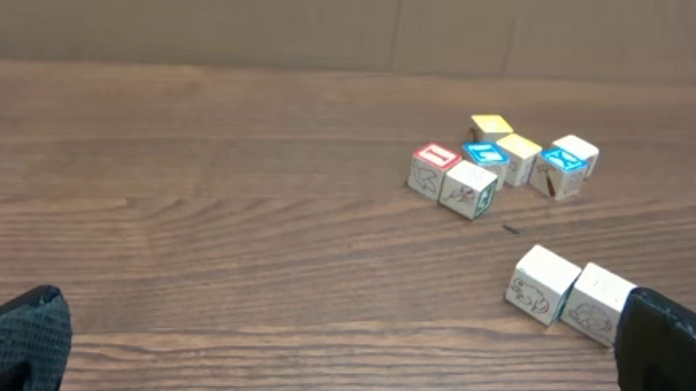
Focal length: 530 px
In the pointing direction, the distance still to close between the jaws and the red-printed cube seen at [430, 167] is 29 cm.
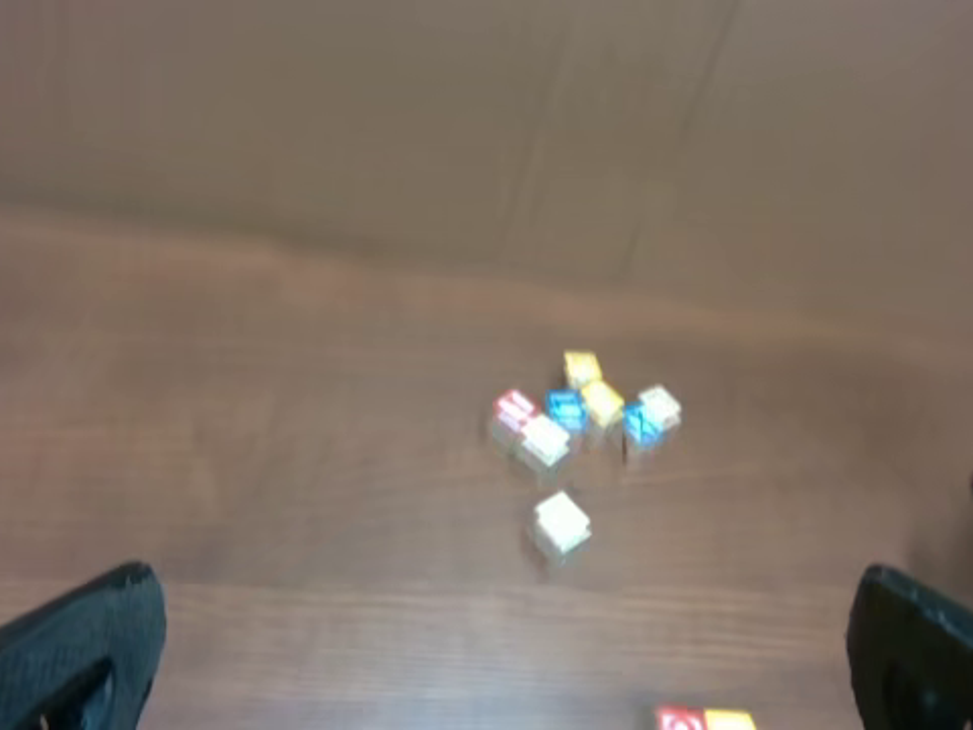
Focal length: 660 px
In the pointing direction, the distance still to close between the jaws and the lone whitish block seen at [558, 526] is 29 cm.
